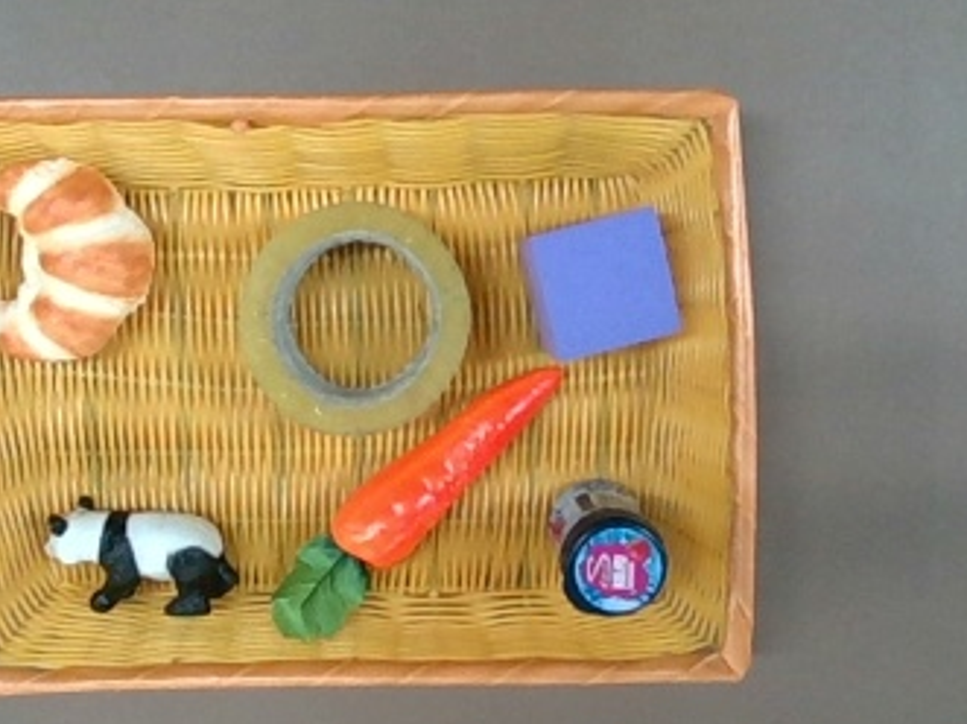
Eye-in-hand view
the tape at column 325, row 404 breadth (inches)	4.3
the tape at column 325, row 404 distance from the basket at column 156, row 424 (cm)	10.7
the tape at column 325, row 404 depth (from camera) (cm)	54.6
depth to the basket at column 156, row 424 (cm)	59.5
